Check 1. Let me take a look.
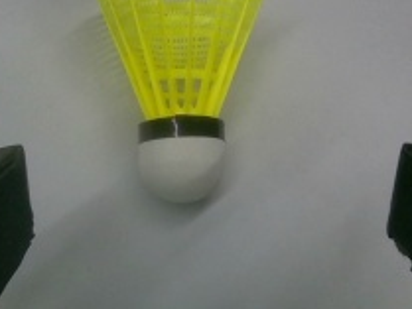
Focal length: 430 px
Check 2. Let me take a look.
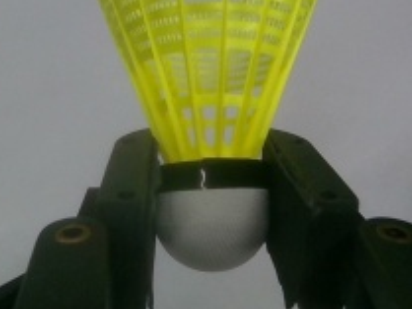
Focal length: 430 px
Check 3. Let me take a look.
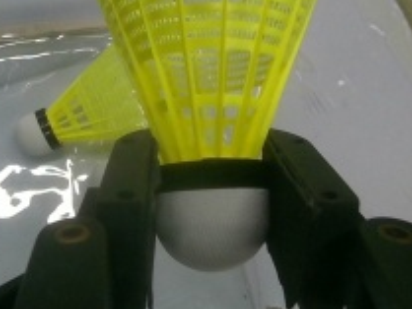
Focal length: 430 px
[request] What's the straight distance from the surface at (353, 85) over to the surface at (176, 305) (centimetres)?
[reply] 24.1 cm.
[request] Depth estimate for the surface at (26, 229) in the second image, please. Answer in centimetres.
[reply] 25.0 cm.
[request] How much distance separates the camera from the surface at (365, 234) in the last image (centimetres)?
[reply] 7.5 cm.
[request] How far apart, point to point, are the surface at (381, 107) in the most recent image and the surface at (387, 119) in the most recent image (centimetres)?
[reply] 1.1 cm.
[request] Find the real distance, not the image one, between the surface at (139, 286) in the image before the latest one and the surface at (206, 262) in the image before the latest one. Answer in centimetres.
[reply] 1.6 cm.
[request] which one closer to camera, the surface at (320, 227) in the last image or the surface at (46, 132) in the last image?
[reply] The surface at (320, 227) in the last image.
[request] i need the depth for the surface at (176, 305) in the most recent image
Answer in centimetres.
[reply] 27.1 cm.
